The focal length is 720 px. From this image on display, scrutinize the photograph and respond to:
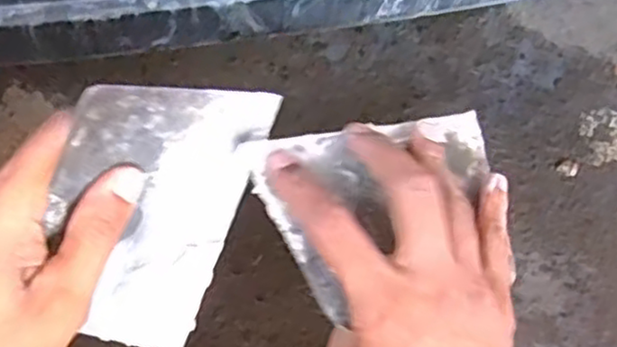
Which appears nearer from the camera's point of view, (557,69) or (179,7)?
(179,7)

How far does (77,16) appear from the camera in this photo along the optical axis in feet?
1.573

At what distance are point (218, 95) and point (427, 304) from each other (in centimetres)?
13.6

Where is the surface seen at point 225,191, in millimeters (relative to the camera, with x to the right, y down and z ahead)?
(-43, 9, 366)

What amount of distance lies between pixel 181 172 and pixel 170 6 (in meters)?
0.180

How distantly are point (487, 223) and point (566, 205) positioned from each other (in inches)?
27.41

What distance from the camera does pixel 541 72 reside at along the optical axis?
1.111 meters

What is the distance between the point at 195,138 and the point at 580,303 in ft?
2.464

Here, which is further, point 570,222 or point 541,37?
point 541,37

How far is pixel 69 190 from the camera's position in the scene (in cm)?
31.6

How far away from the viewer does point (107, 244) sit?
0.316 meters

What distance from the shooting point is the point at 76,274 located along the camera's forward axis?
1.006 ft

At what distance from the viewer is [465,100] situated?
1.092m

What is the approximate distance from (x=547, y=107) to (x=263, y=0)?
0.706 metres

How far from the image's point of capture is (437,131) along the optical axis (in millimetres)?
400

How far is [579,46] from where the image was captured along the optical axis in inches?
44.67

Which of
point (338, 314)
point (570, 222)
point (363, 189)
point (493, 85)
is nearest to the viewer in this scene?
point (338, 314)

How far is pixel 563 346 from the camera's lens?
91.8 centimetres

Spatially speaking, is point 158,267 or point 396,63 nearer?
point 158,267

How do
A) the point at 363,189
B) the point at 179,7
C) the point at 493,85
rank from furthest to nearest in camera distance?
the point at 493,85, the point at 179,7, the point at 363,189

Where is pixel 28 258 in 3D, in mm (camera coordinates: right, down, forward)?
(-116, 35, 298)

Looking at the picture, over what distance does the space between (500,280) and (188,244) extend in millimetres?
156

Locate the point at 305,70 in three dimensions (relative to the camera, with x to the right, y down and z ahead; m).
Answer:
(-0.005, -0.158, 1.098)
